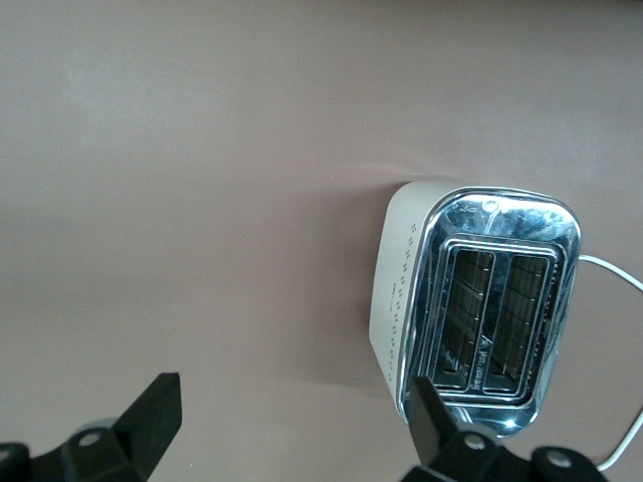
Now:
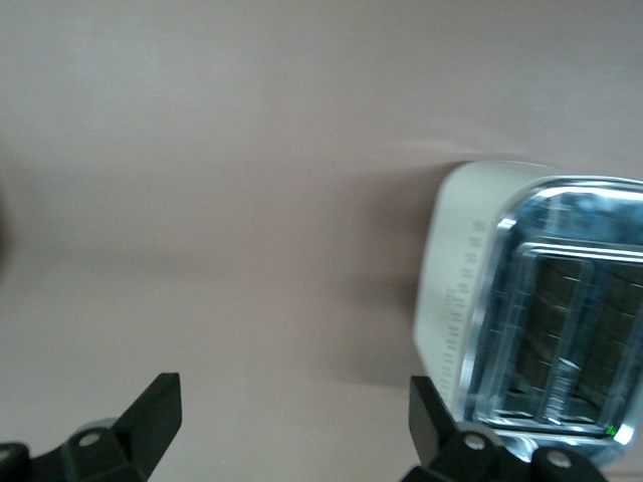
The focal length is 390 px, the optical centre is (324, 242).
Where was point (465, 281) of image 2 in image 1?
[405, 274]
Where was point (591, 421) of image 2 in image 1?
[510, 391]
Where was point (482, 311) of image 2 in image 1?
[417, 297]
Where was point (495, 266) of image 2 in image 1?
[425, 258]
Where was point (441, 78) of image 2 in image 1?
[386, 112]
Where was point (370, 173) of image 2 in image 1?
[328, 190]
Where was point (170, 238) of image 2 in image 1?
[149, 246]
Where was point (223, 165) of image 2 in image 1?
[200, 181]
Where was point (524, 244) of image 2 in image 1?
[446, 240]
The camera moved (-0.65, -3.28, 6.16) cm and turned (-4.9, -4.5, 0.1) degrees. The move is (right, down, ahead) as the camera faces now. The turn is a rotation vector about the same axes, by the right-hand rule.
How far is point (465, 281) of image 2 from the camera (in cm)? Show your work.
Same point in image 1: (405, 274)
Lens distortion: small
With the camera's turn undone = (405, 274) rotated by (4.9, 4.5, -0.1) degrees = (437, 241)
Parallax in y = 241 − 281 = -40 px
Pixels from centre = 241 − 242 = -1 px
Depth = (focal length × move down − pixels from centre × move ahead) ÷ parallax = (390 × (-3.28) − (-1) × 6.16) ÷ (-40) = (-1279.2 − (-6.16)) ÷ (-40) = -1273.04 ÷ (-40) = 31.8 cm
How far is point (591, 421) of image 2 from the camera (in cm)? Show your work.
Same point in image 1: (510, 391)
Lens distortion: small
With the camera's turn undone = (510, 391) rotated by (4.9, 4.5, -0.1) degrees = (543, 359)
Parallax in y = 359 − 421 = -62 px
Pixels from centre = 359 − 242 = 117 px
Depth = (focal length × move down − pixels from centre × move ahead) ÷ parallax = (390 × (-3.28) − 117 × 6.16) ÷ (-62) = (-1279.2 − 720.72) ÷ (-62) = -1999.92 ÷ (-62) = 32.3 cm
